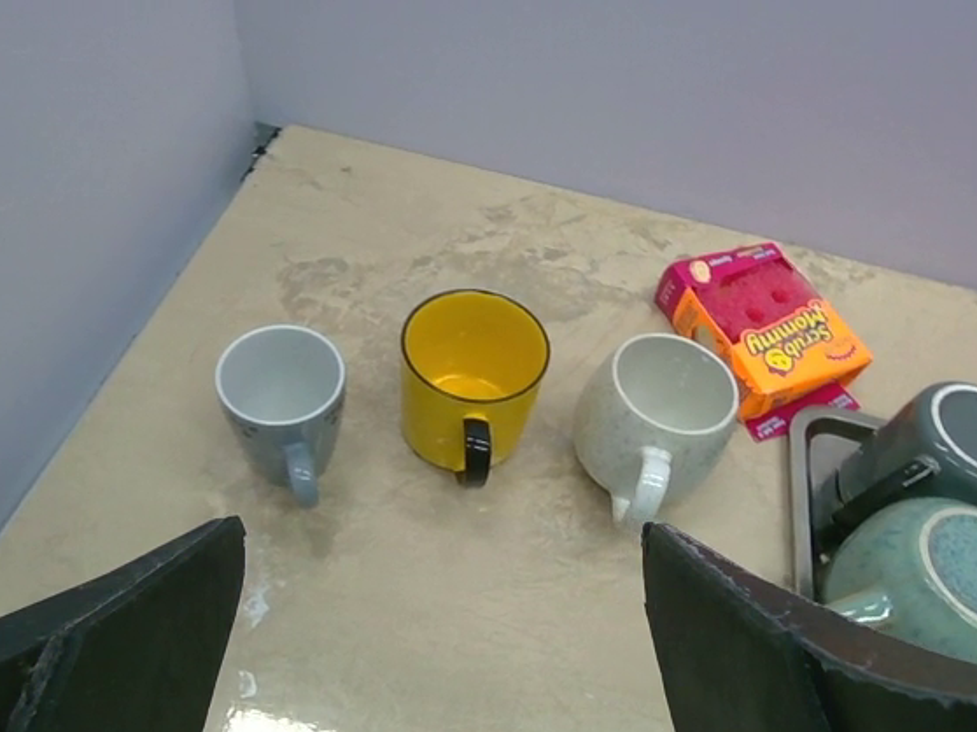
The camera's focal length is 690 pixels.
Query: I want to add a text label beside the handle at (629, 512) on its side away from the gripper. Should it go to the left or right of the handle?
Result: right
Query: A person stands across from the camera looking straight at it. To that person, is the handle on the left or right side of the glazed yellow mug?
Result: left
